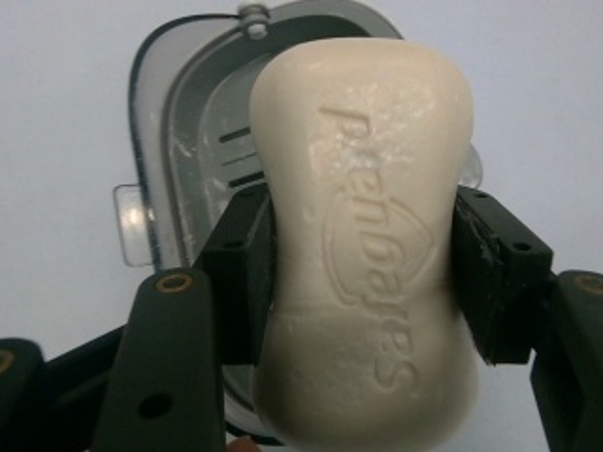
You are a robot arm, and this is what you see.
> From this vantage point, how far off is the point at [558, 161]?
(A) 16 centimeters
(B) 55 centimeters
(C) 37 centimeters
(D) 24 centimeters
(A) 16 centimeters
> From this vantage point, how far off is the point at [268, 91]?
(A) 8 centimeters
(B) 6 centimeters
(A) 8 centimeters
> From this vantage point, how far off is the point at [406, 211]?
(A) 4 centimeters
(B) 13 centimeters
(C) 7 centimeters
(C) 7 centimeters
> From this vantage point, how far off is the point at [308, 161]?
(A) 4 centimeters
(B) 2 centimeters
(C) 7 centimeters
(C) 7 centimeters
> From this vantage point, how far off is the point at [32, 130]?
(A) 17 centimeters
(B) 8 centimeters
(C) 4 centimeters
(A) 17 centimeters
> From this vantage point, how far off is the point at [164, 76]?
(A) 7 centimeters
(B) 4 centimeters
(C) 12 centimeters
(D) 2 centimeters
(C) 12 centimeters
